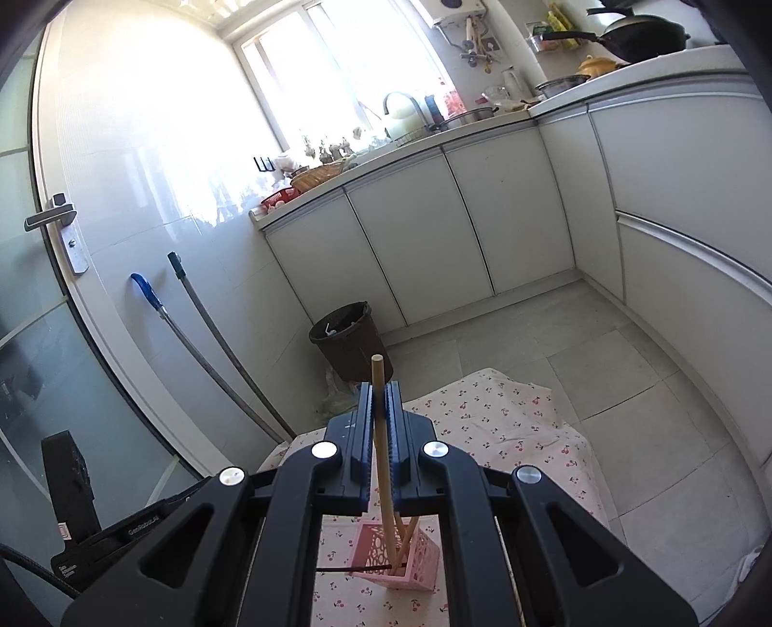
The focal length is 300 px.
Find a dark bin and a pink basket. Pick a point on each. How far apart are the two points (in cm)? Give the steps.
Dark bin: at (355, 340), depth ~ 105.0 cm
Pink basket: at (422, 553), depth ~ 26.1 cm
Difference across the image ~ 23.8 cm
Depth difference = 105.0 - 26.1 = 78.9 cm
Total distance = sqrt(difference across the image**2 + depth difference**2) = sqrt(23.8**2 + 78.9**2) = 82.4 cm
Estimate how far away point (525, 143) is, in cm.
89.3
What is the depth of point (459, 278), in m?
1.19
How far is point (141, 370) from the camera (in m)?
0.42
